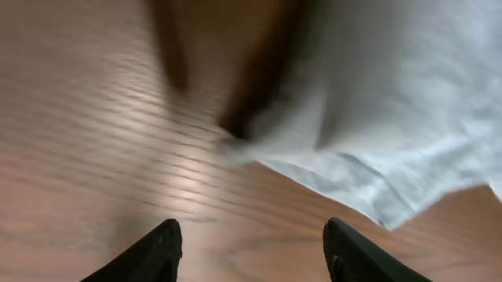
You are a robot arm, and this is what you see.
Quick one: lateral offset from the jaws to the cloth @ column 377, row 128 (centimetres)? Right by 7.7 centimetres
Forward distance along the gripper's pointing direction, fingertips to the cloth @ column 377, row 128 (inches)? 2.9 inches
